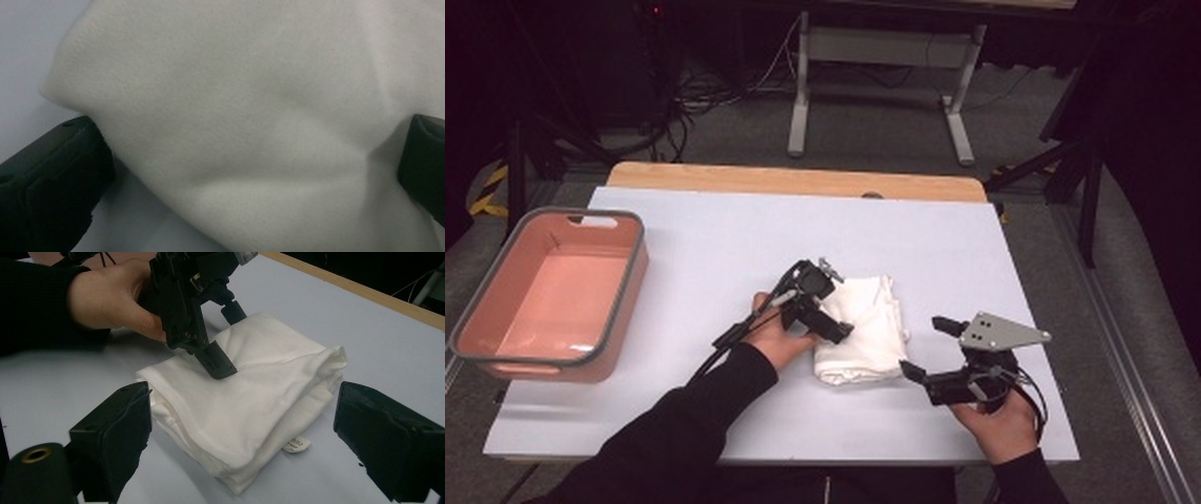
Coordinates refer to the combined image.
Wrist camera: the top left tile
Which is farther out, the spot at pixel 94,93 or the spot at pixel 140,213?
spot at pixel 140,213

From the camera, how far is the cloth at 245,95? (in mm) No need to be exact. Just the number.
75

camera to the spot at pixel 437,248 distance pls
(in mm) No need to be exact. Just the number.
81

